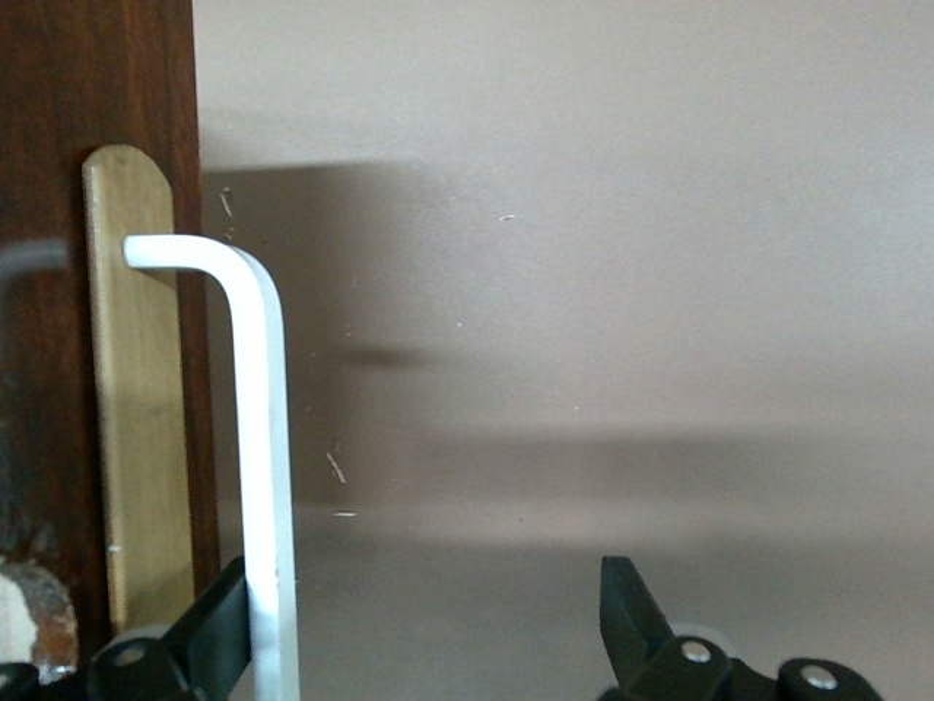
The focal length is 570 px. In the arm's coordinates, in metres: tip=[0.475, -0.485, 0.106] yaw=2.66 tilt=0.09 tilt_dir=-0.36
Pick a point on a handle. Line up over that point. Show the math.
Handle: at (248, 285)
Going straight down, the gripper lands at: (472, 461)
Offset right in the picture ~ -0.036 m
Offset up in the picture ~ 0.083 m
Picture right, in the arm's axes = (cos(yaw), sin(yaw)) = (cos(2.66), sin(2.66)) = (-0.886, 0.463)
Picture up, in the arm's axes = (-sin(yaw), cos(yaw)) = (-0.463, -0.886)
Move = offset right * picture right + offset up * picture up = -0.036 * (-0.886, 0.463) + 0.083 * (-0.463, -0.886) = (-0.007, -0.090) m
New position = tip + move = (0.475, -0.485) + (-0.007, -0.090) = (0.468, -0.575) m
Distance to move = sqrt((-0.007)**2 + (-0.090)**2) = 0.090 m
Lined up already (within 0.02 m)? 0.090 >= 0.02, so no
